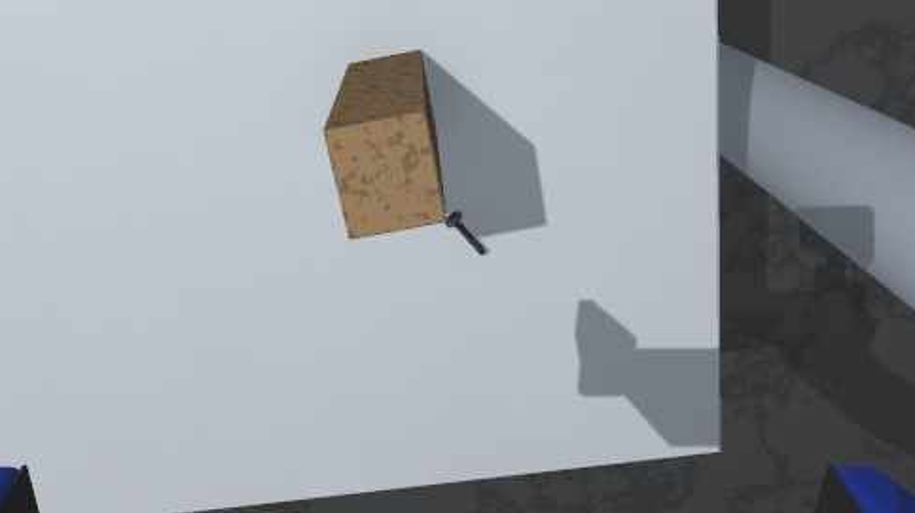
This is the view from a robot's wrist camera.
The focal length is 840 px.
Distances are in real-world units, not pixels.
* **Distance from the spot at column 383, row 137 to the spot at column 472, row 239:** 15 cm
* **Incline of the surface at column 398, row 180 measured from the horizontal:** 0 degrees
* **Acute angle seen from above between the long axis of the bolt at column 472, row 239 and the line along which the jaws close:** 50 degrees
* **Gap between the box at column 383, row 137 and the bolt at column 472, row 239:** 4 cm
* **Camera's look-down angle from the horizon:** 67 degrees
